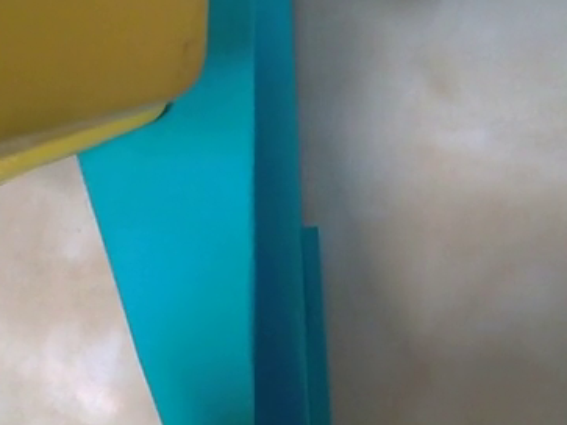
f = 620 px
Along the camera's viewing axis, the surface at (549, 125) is 9 centimetres out.
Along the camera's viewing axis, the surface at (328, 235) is 10 centimetres out.
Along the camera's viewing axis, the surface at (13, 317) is 13 centimetres out.
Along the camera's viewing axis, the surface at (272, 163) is 10 centimetres out.
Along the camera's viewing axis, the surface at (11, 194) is 14 centimetres out.
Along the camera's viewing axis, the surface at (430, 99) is 9 centimetres out.
